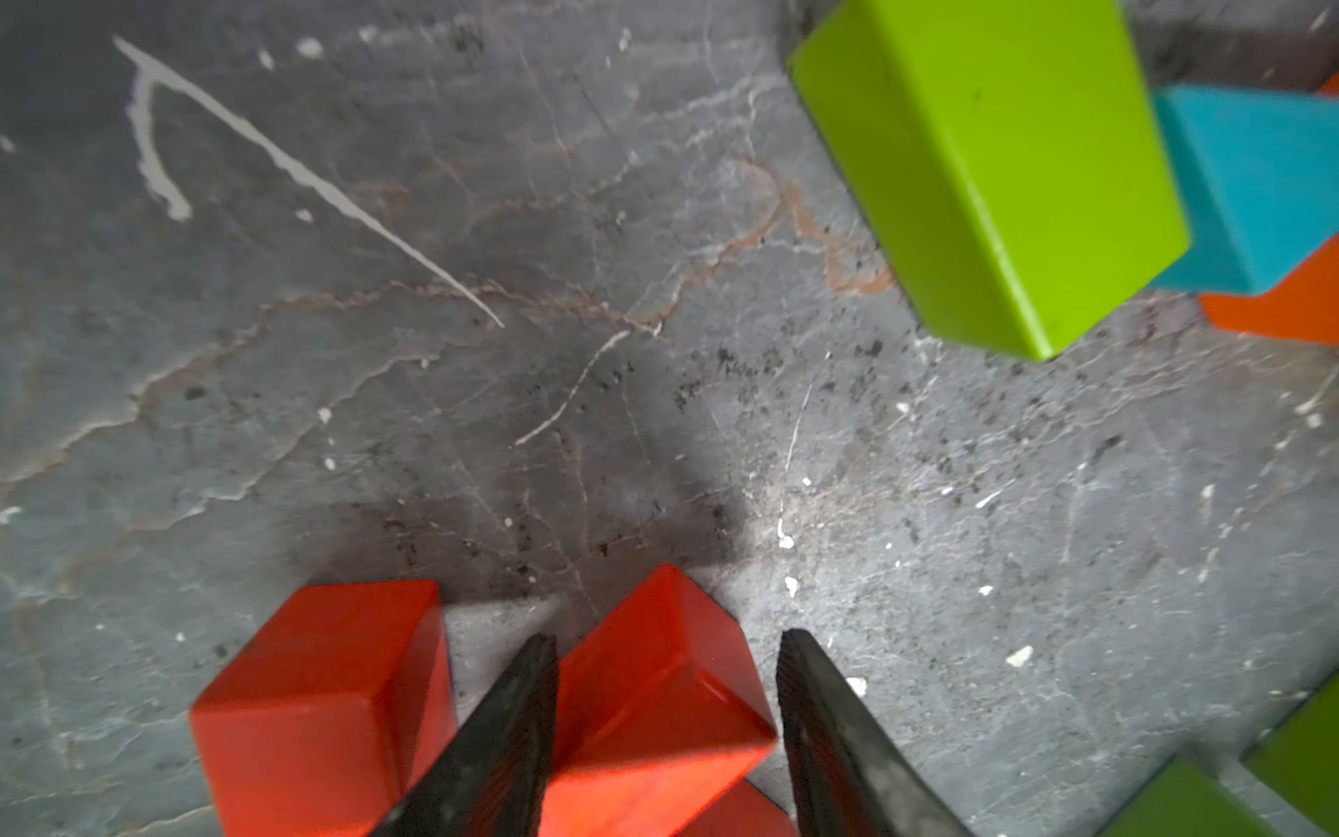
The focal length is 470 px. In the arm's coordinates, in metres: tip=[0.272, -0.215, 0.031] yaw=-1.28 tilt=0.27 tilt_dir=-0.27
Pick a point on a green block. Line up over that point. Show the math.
Green block: at (978, 106)
Where the gripper would land: (657, 604)
Offset right in the picture ≈ 0.043 m
Offset up in the picture ≈ 0.094 m
Picture right, in the arm's axes = (cos(yaw), sin(yaw)) = (cos(-1.28), sin(-1.28)) = (0.287, -0.958)
Picture up, in the arm's axes = (-sin(yaw), cos(yaw)) = (0.958, 0.287)
Move = offset right * picture right + offset up * picture up = 0.043 * (0.287, -0.958) + 0.094 * (0.958, 0.287) = (0.102, -0.014) m
Target = tip + move = (0.272, -0.215) + (0.102, -0.014) = (0.374, -0.229) m
Distance to move = sqrt(0.102^2 + (-0.014)^2) = 0.103 m
Lined up already (within 0.02 m)? 0.103 >= 0.02, so no
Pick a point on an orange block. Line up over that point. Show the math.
Orange block: at (323, 722)
Where the gripper would land: (657, 604)
Offset right in the picture ≈ -0.058 m
Offset up in the picture ≈ 0.007 m (measured parallel to the ground, though from here the point appears below the landing spot)
Picture right, in the arm's axes = (cos(yaw), sin(yaw)) = (cos(-1.28), sin(-1.28)) = (0.287, -0.958)
Picture up, in the arm's axes = (-sin(yaw), cos(yaw)) = (0.958, 0.287)
Move = offset right * picture right + offset up * picture up = -0.058 * (0.287, -0.958) + 0.007 * (0.958, 0.287) = (-0.010, 0.058) m
Target = tip + move = (0.272, -0.215) + (-0.010, 0.058) = (0.262, -0.157) m
Distance to move = sqrt((-0.010)^2 + 0.058^2) = 0.059 m
Lined up already (within 0.02 m)? 0.059 >= 0.02, so no
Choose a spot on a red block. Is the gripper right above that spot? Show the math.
Red block: at (736, 809)
Where the gripper would land: (657, 604)
Offset right in the picture ≈ 0.021 m
Offset up in the picture ≈ -0.059 m
Picture right, in the arm's axes = (cos(yaw), sin(yaw)) = (cos(-1.28), sin(-1.28)) = (0.287, -0.958)
Picture up, in the arm's axes = (-sin(yaw), cos(yaw)) = (0.958, 0.287)
Move = offset right * picture right + offset up * picture up = 0.021 * (0.287, -0.958) + (-0.059) * (0.958, 0.287) = (-0.050, -0.037) m
Target = tip + move = (0.272, -0.215) + (-0.050, -0.037) = (0.222, -0.252) m
Distance to move = sqrt((-0.050)^2 + (-0.037)^2) = 0.062 m
Lined up (within 0.02 m)? 0.062 >= 0.02, so no
